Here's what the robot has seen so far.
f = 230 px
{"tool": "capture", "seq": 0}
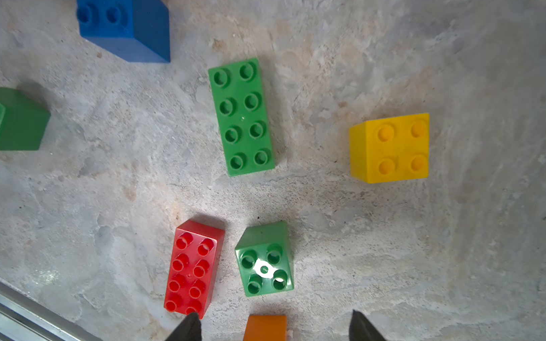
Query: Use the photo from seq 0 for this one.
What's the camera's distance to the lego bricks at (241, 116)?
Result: 15 cm
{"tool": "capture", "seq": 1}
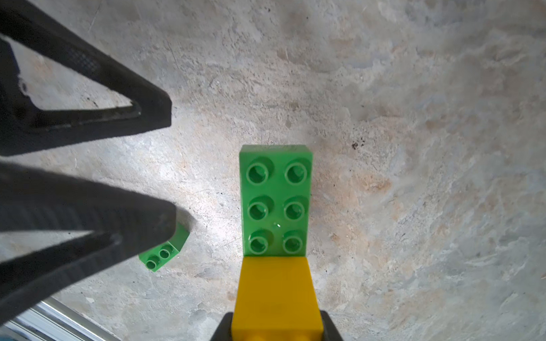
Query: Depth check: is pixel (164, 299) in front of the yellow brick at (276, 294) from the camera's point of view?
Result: No
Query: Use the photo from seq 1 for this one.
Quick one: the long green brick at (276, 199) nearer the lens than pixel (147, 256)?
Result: Yes
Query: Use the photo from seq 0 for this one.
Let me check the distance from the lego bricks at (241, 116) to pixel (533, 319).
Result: 26 cm
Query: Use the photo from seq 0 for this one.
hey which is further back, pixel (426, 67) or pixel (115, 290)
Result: Pixel (115, 290)
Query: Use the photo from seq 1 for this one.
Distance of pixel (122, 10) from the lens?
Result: 17 cm
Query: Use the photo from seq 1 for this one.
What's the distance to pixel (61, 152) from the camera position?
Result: 19 cm
